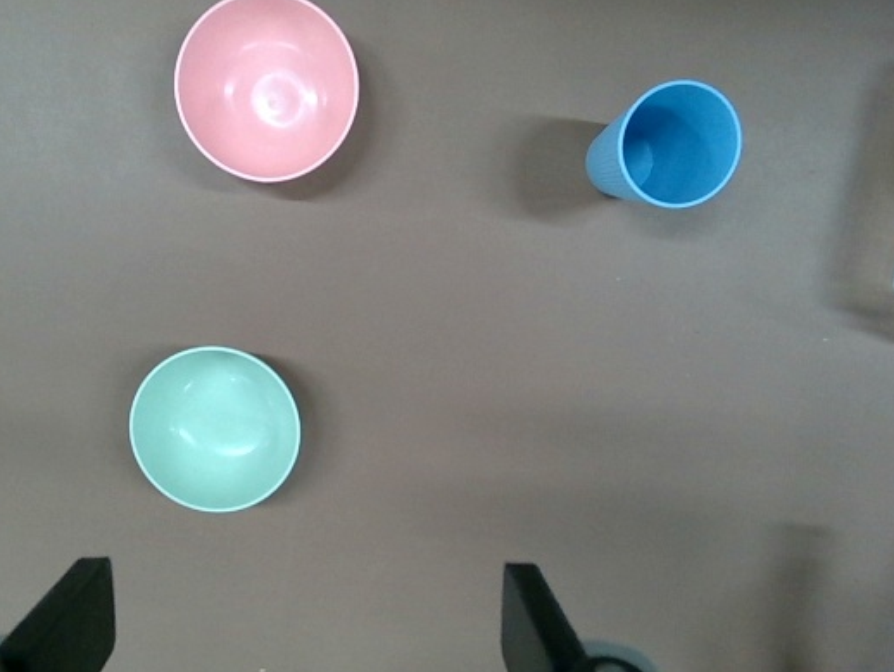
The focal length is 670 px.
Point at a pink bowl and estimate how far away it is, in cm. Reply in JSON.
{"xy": [268, 68], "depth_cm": 52.2}
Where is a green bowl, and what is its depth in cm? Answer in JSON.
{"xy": [213, 413], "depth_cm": 57.4}
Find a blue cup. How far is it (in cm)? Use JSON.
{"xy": [670, 151], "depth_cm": 51.6}
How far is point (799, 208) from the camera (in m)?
0.550
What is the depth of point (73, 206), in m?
0.551
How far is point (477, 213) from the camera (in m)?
0.551
